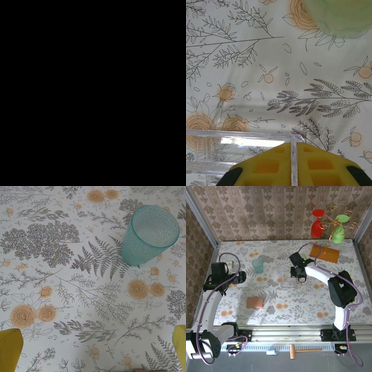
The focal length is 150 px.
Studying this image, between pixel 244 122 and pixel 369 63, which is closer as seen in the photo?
pixel 369 63

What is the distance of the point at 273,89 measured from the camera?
14.9 centimetres

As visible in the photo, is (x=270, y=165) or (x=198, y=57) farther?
(x=198, y=57)

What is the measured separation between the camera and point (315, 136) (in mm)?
143

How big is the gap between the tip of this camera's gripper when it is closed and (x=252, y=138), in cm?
7.8

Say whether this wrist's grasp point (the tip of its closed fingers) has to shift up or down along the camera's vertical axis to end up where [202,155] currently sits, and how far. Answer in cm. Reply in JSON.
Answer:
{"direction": "down", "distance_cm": 3.4}

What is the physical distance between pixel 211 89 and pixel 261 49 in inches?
2.67

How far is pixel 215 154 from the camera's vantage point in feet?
0.552

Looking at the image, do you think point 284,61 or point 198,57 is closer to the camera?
point 284,61

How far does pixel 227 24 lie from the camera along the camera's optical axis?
0.511ft

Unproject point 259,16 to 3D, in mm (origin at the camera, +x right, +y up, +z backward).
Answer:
(-19, 74, -148)

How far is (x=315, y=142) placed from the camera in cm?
14.3

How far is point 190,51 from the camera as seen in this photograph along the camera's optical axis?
6.58 inches

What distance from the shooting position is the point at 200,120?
0.557 ft

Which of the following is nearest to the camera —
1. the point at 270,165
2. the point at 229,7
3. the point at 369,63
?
the point at 270,165

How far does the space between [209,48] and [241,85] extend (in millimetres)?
52

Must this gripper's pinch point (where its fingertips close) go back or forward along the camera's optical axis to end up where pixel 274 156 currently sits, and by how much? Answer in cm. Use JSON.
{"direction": "back", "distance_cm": 1.9}

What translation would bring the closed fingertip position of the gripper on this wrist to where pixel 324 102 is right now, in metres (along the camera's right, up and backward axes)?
(0.033, 0.026, -0.046)

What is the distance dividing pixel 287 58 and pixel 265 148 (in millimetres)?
93

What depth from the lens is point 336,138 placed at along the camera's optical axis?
0.453 ft

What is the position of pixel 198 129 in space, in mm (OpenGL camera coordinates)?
(-88, -40, -171)

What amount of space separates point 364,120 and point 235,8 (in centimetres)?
16.4

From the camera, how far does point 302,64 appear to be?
0.463ft

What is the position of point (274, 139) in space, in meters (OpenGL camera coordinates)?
(-0.004, -0.047, -0.152)

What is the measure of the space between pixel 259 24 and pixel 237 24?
0.89 inches

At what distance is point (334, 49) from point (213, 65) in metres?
0.122

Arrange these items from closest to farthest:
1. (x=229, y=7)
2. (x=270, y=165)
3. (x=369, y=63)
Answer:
1. (x=270, y=165)
2. (x=369, y=63)
3. (x=229, y=7)
